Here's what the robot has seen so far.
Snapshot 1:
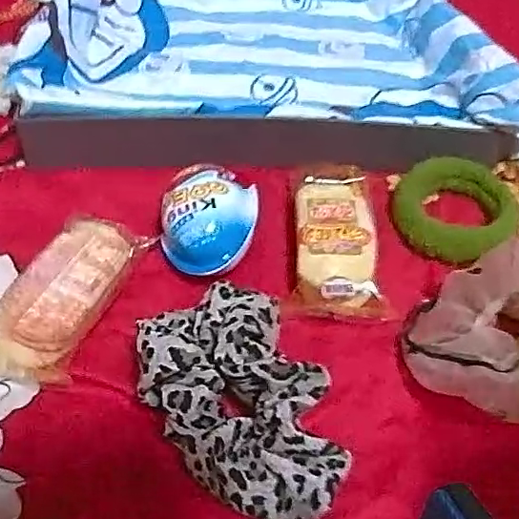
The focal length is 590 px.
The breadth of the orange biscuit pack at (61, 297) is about 0.042 meters.
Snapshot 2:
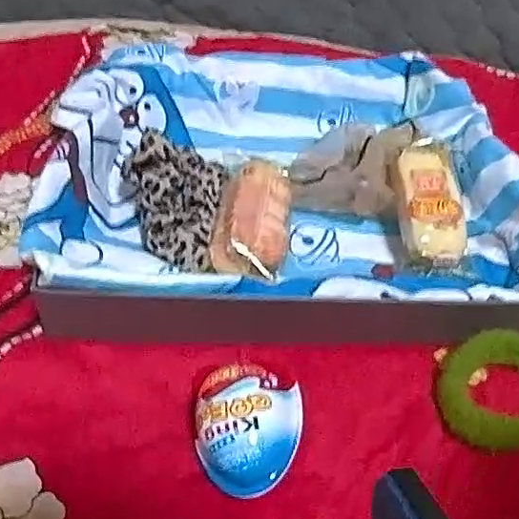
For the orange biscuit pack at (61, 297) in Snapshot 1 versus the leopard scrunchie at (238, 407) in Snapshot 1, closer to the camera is the leopard scrunchie.
